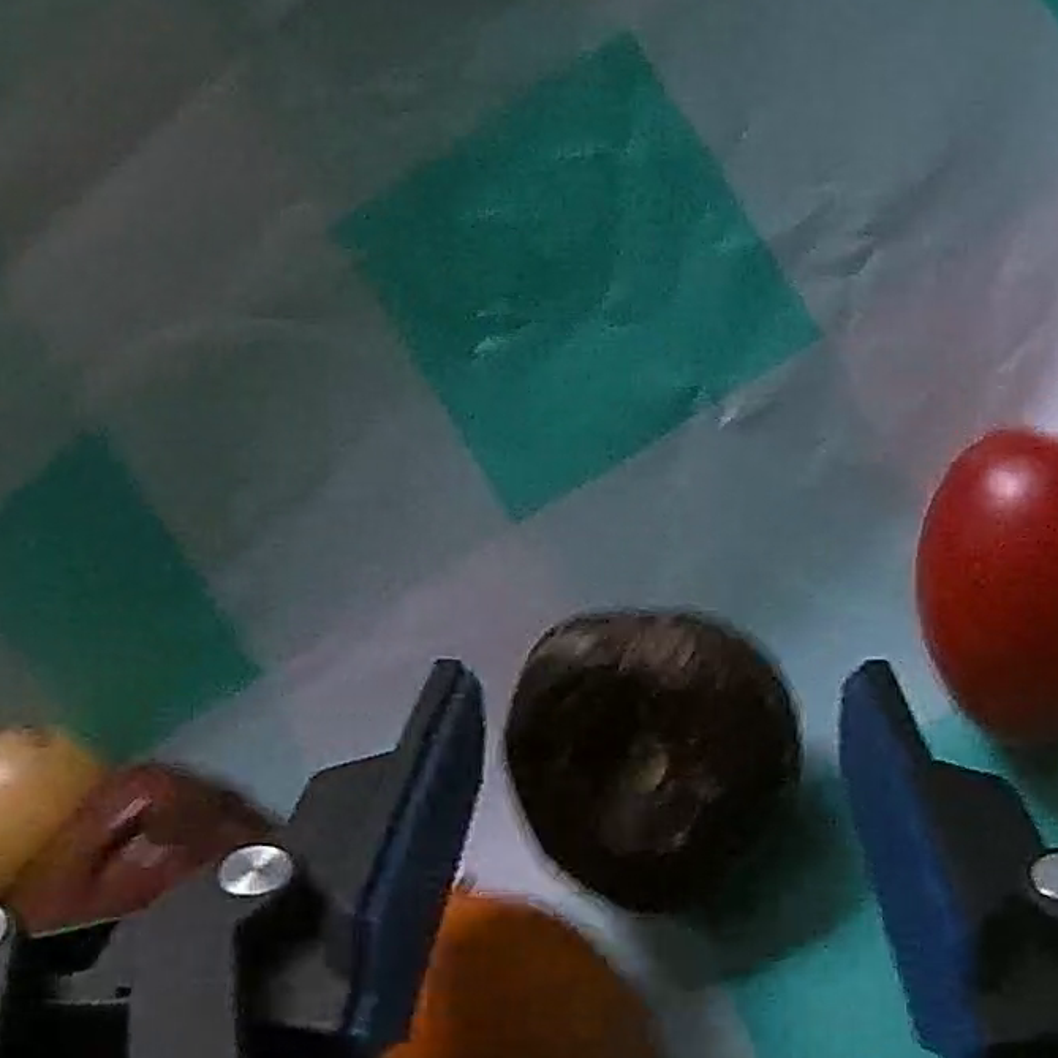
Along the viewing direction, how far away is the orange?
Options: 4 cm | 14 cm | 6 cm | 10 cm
10 cm
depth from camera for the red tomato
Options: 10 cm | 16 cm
10 cm
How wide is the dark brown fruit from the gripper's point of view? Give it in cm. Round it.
4 cm.
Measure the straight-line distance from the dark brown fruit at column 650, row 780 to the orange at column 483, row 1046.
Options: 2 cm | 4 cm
4 cm
